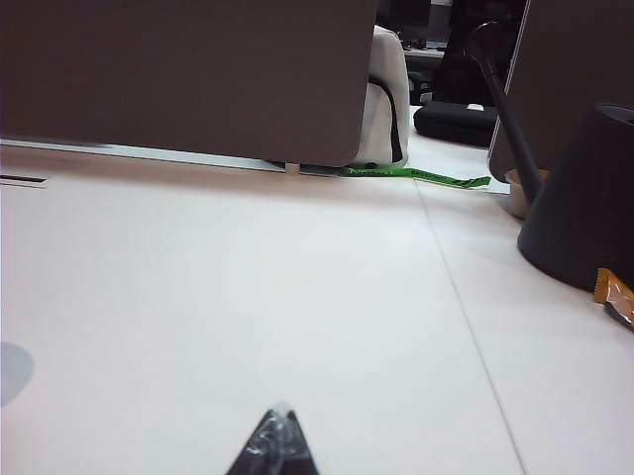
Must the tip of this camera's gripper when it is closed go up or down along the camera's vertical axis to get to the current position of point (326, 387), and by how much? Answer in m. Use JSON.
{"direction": "down", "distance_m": 0.070}

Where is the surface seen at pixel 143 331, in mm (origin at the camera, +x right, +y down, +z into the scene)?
(-141, 75, 356)

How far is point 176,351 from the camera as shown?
0.34 meters

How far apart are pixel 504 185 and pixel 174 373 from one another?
0.63m

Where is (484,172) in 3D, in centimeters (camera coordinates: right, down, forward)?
(29.5, -11.5, 82.0)

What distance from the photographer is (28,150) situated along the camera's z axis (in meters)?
0.71

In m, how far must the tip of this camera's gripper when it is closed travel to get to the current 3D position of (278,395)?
0.23

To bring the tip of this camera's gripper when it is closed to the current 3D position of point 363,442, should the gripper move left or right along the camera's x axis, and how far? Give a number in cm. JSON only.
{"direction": "right", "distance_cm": 3.4}

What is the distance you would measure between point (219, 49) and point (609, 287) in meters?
0.56

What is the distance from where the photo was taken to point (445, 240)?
0.55 meters

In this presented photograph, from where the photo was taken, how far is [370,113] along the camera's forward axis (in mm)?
728

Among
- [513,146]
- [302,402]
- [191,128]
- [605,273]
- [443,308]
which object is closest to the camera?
[302,402]

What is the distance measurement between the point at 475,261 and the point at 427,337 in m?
0.17

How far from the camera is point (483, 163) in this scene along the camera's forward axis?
86.8cm

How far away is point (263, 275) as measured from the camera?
443 mm

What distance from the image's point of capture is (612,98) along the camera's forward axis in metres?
0.61

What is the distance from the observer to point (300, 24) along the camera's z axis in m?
0.61

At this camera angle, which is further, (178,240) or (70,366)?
(178,240)

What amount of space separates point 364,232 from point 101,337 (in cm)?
31.3

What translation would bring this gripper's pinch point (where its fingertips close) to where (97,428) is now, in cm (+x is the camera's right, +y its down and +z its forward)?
(-12.7, 7.9, 17.7)

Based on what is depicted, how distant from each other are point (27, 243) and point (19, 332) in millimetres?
150

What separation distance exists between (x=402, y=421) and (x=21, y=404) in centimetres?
24.4

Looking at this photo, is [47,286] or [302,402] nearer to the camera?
[302,402]

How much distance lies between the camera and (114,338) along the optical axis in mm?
345

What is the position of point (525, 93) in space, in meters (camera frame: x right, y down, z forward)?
(0.287, -0.202, 0.642)

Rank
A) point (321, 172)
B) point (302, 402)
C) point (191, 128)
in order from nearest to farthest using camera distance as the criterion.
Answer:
point (302, 402) → point (191, 128) → point (321, 172)

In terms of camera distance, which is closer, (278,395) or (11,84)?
(278,395)
